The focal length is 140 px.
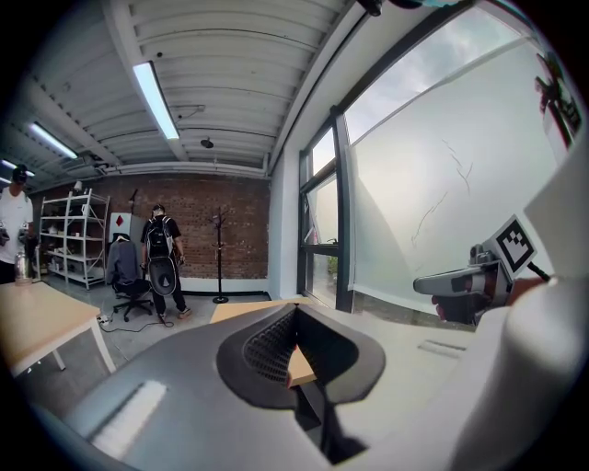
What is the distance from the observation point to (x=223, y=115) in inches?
58.85

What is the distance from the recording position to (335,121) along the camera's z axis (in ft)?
3.75

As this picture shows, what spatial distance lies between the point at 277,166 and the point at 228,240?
1740 millimetres

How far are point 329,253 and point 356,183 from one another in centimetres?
70.0

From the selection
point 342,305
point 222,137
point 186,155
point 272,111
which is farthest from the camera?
point 186,155

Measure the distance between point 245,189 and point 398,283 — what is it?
3.01 m

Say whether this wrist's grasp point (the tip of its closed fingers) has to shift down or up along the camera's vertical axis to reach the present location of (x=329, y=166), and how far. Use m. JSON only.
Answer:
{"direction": "up", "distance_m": 0.788}

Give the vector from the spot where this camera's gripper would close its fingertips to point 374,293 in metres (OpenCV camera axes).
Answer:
(0.549, 0.358, 0.752)

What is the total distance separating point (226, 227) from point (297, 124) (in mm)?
2233

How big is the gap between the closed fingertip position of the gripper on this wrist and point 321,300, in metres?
1.81

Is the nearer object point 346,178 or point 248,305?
point 248,305

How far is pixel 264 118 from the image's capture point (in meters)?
1.64

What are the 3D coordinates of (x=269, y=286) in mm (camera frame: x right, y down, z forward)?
(-522, 1028, 2687)

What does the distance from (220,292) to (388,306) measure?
102.54 inches

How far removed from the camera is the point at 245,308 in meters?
0.75

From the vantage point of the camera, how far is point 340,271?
1.06 metres

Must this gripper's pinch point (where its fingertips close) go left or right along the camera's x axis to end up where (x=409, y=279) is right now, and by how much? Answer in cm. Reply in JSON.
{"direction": "right", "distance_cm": 64.5}

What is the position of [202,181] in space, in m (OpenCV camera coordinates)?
(-1.947, -1.148, 2.517)

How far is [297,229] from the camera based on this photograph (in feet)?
6.47

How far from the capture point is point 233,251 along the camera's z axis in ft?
8.83

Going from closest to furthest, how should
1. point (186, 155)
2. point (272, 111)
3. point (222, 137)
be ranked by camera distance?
point (272, 111) < point (222, 137) < point (186, 155)

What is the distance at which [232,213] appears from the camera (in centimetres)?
271.7

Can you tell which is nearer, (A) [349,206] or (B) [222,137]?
(A) [349,206]

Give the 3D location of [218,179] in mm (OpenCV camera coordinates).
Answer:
(-1635, -1201, 2637)

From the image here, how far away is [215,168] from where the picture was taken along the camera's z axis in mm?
2349

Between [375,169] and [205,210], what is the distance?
2915 millimetres

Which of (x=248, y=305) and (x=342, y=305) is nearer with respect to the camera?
(x=248, y=305)
